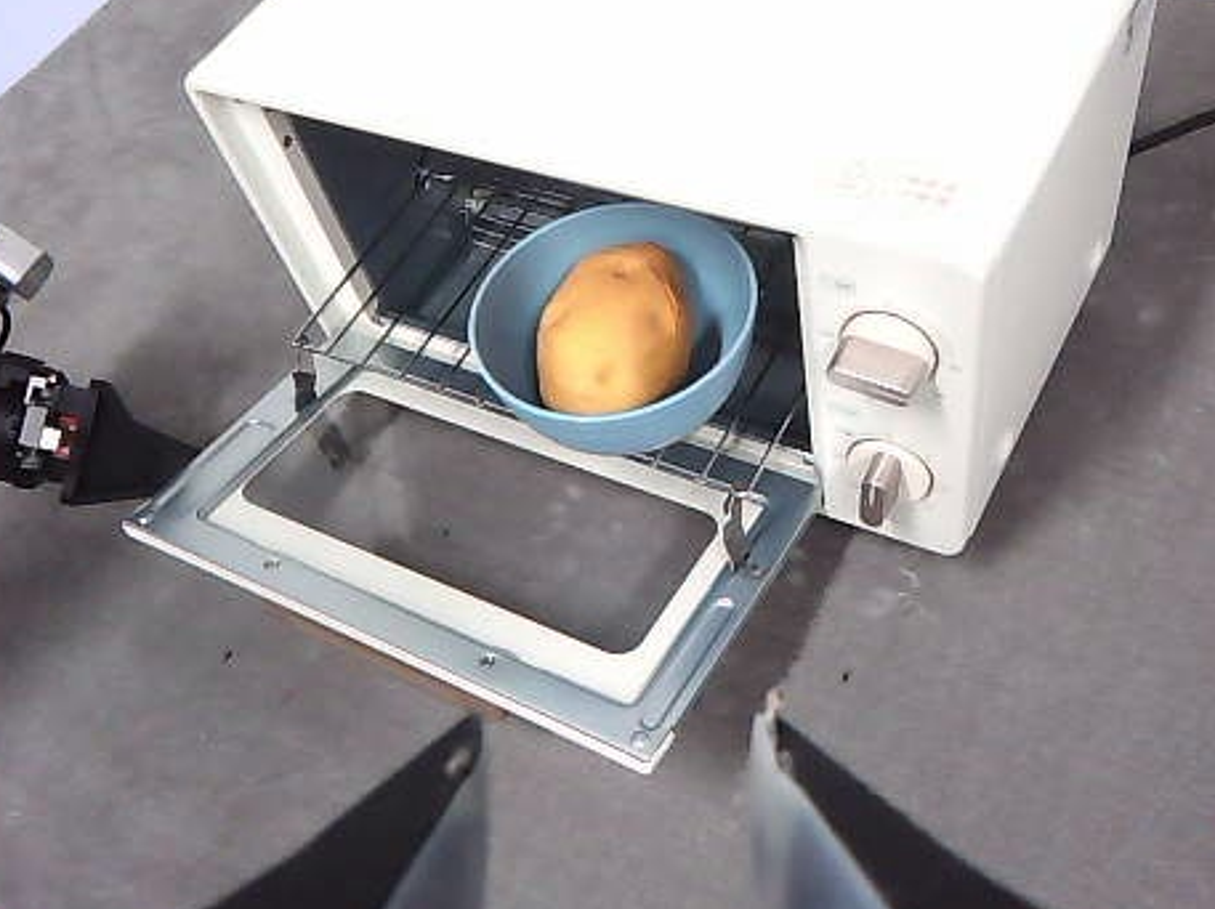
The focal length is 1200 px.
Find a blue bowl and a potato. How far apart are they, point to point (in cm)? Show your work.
Blue bowl: at (509, 304), depth ≈ 51.4 cm
Potato: at (615, 333), depth ≈ 47.9 cm
Offset across the image ≈ 4.9 cm
Depth offset = 51.4 - 47.9 = 3.5 cm
Total distance = √(offset across the image² + depth offset²) = √(4.9² + 3.5²) = 6.0 cm
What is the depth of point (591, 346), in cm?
47.8
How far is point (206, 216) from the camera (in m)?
0.795
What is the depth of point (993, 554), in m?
0.550
